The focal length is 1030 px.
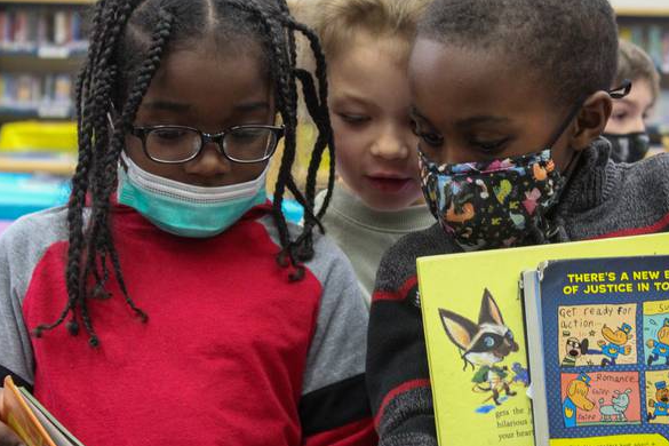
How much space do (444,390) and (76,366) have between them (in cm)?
45

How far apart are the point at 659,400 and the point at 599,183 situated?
30 centimetres

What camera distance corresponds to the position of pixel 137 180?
4.29ft

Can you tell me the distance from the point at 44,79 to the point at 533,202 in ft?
28.2

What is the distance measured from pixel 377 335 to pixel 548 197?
0.86ft

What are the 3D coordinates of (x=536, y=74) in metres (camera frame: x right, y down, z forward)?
(0.24, -0.18, 1.21)

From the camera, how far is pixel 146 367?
1.25 metres

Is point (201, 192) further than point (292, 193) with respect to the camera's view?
No

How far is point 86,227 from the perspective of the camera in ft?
4.35

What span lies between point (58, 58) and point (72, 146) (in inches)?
117

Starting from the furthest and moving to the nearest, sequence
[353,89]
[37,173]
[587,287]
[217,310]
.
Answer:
[37,173] > [353,89] > [217,310] > [587,287]

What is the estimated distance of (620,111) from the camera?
253 centimetres

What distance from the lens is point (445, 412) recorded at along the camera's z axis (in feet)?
3.60

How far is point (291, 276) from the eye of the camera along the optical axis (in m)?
1.33

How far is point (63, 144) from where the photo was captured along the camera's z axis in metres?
6.76

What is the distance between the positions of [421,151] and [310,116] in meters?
0.31

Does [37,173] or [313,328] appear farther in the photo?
[37,173]

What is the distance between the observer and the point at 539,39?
1218mm

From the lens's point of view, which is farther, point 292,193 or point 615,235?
point 292,193

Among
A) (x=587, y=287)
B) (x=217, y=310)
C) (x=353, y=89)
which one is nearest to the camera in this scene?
(x=587, y=287)

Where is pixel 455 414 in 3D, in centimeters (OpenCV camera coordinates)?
(13, 20, 110)

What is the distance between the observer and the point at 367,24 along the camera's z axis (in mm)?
1611

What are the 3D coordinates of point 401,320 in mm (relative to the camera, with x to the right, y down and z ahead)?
(80, 115, 1217)
